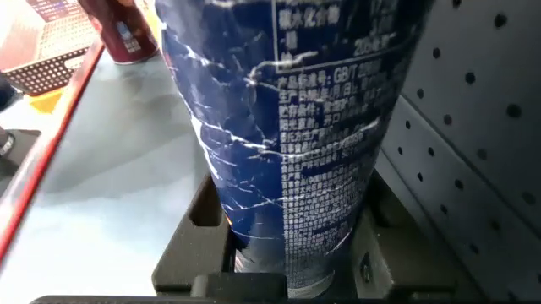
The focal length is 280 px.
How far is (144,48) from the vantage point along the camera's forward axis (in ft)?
1.20

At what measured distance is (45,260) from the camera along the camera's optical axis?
0.632ft

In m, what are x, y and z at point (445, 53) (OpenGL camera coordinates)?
(0.087, 0.049, -0.136)

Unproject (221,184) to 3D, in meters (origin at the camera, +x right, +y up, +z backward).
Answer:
(-0.012, -0.008, -0.071)

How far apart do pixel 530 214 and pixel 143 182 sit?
0.24 m

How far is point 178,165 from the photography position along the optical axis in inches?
9.38

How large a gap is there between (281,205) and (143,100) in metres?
0.29

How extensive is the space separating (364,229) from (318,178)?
36 millimetres

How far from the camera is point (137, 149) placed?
0.26m

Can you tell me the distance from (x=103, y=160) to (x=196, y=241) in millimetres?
218

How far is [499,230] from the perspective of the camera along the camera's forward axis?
0.416ft

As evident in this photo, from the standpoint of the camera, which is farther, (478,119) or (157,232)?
(157,232)

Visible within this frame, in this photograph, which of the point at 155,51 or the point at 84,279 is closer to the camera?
the point at 84,279

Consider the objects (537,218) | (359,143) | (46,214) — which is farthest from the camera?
(46,214)

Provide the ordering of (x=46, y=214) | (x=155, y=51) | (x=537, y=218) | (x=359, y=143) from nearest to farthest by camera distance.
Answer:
(x=359, y=143)
(x=537, y=218)
(x=46, y=214)
(x=155, y=51)

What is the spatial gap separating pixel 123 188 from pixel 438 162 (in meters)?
0.23

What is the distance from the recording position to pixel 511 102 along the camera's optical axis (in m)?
0.11

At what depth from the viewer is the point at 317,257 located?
89mm

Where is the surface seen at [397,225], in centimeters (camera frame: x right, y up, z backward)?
(4.0, -2.3, -8.5)

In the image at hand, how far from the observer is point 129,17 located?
33.7 cm

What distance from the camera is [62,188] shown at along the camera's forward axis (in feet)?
0.77

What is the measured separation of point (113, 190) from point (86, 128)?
10.4 centimetres
